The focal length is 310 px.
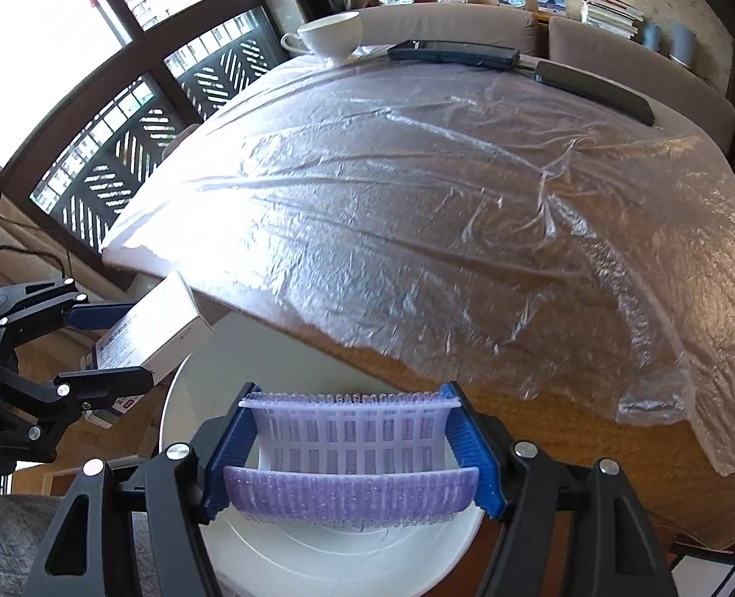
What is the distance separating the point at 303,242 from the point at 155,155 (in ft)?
4.15

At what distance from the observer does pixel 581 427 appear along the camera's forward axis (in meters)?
0.11

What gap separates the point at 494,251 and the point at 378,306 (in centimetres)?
6.9

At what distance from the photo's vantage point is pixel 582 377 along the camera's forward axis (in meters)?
0.12

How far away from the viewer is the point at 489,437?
7.9 centimetres

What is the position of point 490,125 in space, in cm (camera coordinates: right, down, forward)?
(10.1, -14.1, 21.3)

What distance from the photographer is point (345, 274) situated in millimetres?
174

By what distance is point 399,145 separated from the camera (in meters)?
0.22

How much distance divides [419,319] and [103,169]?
4.281ft

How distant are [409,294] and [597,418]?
0.11 m

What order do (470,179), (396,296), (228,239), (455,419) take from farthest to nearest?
1. (228,239)
2. (470,179)
3. (396,296)
4. (455,419)

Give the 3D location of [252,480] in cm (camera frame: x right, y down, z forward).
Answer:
(-3.0, 4.7, 6.8)

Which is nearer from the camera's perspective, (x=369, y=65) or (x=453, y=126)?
(x=453, y=126)

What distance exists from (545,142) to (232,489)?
27.4 cm

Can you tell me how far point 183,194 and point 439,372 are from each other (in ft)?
0.95

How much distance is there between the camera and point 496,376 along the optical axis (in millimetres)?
129

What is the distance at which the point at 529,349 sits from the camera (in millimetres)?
130

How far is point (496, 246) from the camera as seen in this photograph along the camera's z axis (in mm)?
158

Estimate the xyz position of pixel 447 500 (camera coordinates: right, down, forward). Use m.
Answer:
(0.020, 0.050, 0.064)

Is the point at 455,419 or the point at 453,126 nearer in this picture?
the point at 455,419

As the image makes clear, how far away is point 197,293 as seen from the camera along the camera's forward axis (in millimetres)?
202

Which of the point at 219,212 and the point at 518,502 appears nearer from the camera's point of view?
the point at 518,502

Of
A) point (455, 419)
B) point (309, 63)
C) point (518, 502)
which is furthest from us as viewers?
point (309, 63)
